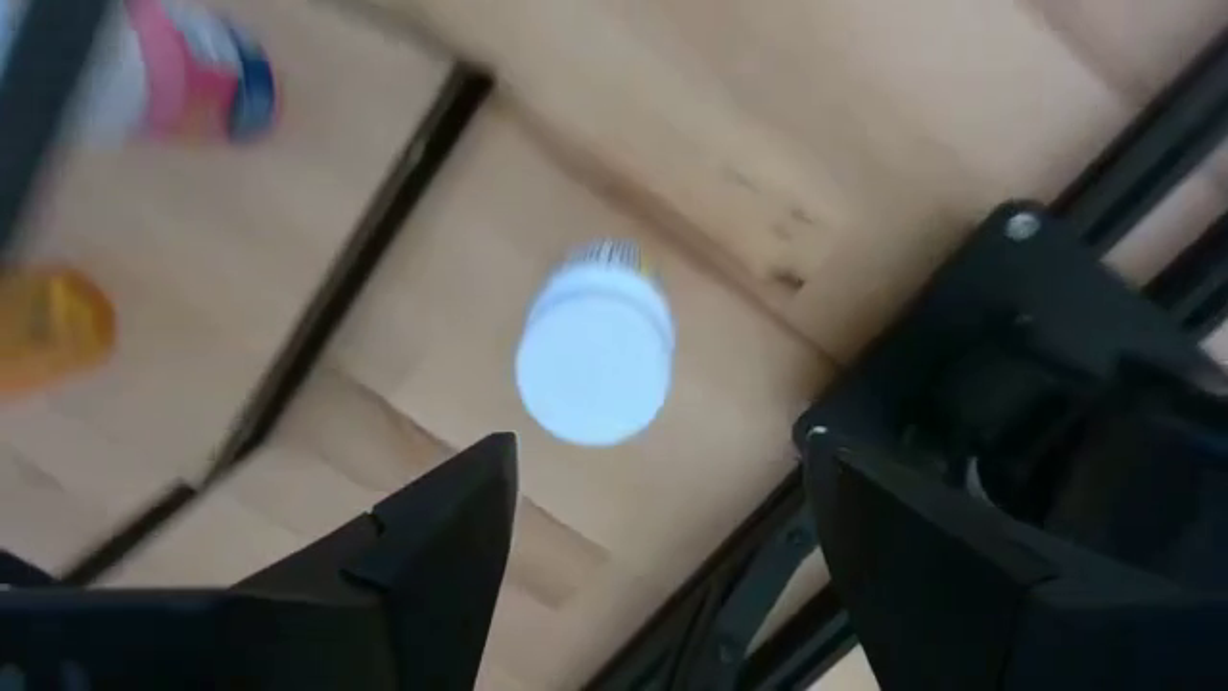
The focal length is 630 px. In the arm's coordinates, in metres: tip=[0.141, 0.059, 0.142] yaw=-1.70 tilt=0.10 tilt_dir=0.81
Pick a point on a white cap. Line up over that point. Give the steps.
White cap: at (595, 354)
Going straight down, the gripper lands at: (667, 340)
Error right in the picture ≈ -0.020 m
Error up in the picture ≈ -0.003 m
Picture right, in the arm's axes = (cos(yaw), sin(yaw)) = (cos(-1.70), sin(-1.70)) = (-0.129, -0.992)
Picture up, in the arm's axes = (-sin(yaw), cos(yaw)) = (0.992, -0.129)
Move = error right × picture right + error up × picture up = -0.020 × (-0.129, -0.992) + (-0.003) × (0.992, -0.129) = (0.000, 0.020) m
New position = tip + move = (0.141, 0.059) + (0.000, 0.020) = (0.141, 0.079) m
Distance to move = √(0.000² + 0.020²) = 0.02000 m
Already lined up (within 0.02 m)? 0.02000 ≥ 0.02, so no
